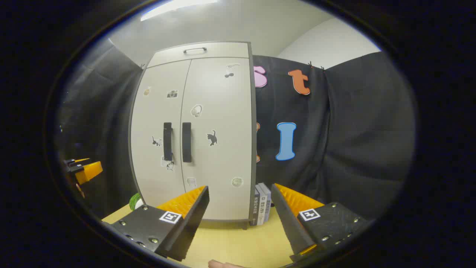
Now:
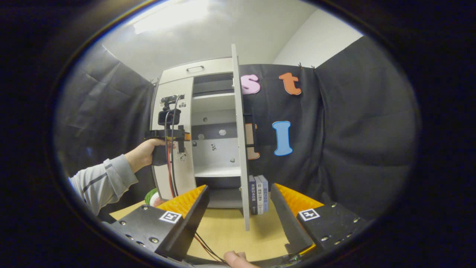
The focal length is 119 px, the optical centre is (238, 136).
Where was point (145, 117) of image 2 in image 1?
[129, 106]
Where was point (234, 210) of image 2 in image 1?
[232, 223]
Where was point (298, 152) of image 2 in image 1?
[300, 158]
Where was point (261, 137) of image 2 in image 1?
[263, 139]
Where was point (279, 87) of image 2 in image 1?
[287, 84]
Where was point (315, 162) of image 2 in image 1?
[315, 168]
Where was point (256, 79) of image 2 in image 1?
[262, 72]
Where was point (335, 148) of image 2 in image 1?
[338, 155]
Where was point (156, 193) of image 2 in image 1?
[140, 199]
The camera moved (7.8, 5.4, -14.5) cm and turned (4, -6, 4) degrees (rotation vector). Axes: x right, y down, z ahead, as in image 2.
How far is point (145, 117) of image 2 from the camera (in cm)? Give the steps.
Same point in image 1: (129, 106)
Lens distortion: too large to triangulate
Estimated depth ~ 99.4 cm
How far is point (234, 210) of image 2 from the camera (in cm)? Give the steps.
Same point in image 1: (232, 223)
Lens distortion: too large to triangulate
Estimated depth ~ 61.8 cm
